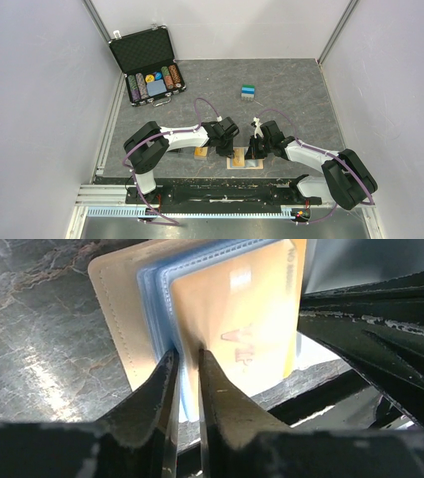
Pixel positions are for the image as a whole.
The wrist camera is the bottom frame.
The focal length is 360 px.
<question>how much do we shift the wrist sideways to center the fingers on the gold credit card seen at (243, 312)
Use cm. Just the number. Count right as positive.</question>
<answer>2.2</answer>
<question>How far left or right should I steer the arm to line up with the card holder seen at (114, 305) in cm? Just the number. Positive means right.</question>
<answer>-2.7</answer>
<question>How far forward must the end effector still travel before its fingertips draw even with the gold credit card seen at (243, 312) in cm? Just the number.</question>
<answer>1.3</answer>
